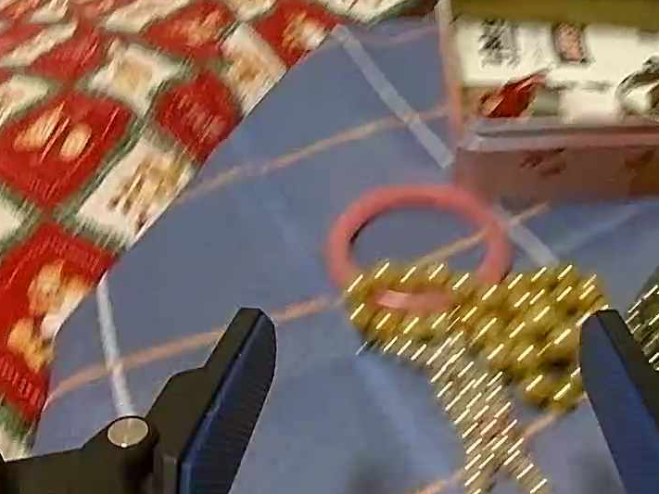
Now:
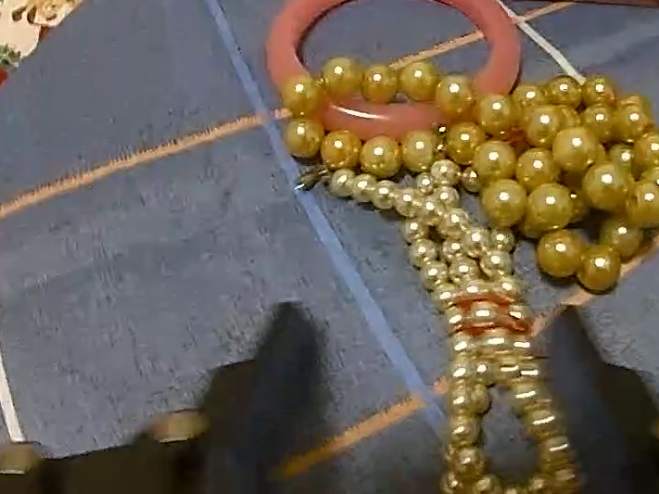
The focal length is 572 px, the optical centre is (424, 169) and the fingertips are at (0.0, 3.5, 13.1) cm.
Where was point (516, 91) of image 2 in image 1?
[506, 278]
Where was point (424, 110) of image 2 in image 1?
[442, 295]
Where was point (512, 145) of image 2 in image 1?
[502, 316]
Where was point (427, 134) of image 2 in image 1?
[445, 312]
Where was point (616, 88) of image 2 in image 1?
[579, 270]
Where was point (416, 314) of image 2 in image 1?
[440, 430]
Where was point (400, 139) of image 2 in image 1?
[427, 316]
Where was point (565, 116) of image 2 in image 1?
[540, 294]
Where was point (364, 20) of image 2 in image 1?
[395, 229]
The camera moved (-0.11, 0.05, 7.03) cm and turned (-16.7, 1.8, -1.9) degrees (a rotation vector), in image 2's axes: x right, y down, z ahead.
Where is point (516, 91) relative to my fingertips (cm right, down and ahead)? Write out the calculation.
Match in image 1: (506, 278)
Lens distortion: small
Without the rotation = (506, 278) rotated by (16.7, -1.8, 1.9) degrees = (486, 112)
Parallax in x = 486 - 516 = -30 px
Pixels from centre = 486 - 424 = 62 px
Depth = (focal length * move right - pixels from centre * move ahead) / parallax = (572 * (-0.11) - 62 * 7.03) / (-30) = (-62.92 - 435.86) / (-30) = -498.78 / (-30) = 16.6 cm
Right of the camera = (x - centre x) * depth / focal length = (516 - 424) * 16.6 / 572 = 2.7 cm
Down from the camera = (y - centre y) * depth / focal length = (91 - 169) * 16.6 / 572 = -2.3 cm
Offset = (right, down, depth) - fingertips = (2.7, -2.3, 16.6) - (0.0, 3.5, 13.1) = (2.7, -5.8, 3.5) cm
Is that point where the fingertips would close? no
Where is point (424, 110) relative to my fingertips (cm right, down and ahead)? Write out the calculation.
Match in image 1: (442, 295)
Lens distortion: too large to triangulate
Depth by eye ~ 14.7 cm
Right of the camera = (x - centre x) * depth / focal length = (424 - 424) * 14.7 / 572 = 0.0 cm
Down from the camera = (y - centre y) * depth / focal length = (110 - 169) * 14.7 / 572 = -1.5 cm
Offset = (right, down, depth) - fingertips = (0.0, -1.5, 14.7) - (0.0, 3.5, 13.1) = (0.0, -5.0, 1.6) cm
Is that point where the fingertips would close? no
